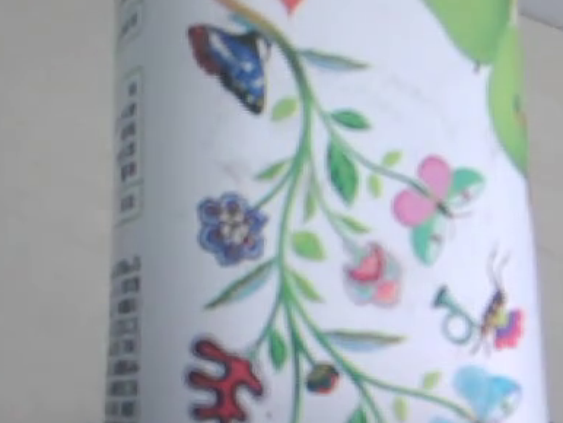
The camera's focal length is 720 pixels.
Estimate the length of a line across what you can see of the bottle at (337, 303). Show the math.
Real span ≈ 5.8 cm
Edges: (111, 303), (537, 303)
Span in pixels = 537 − 111 = 426 px
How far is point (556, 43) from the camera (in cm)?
43.2
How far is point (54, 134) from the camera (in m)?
0.40
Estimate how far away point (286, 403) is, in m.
0.09
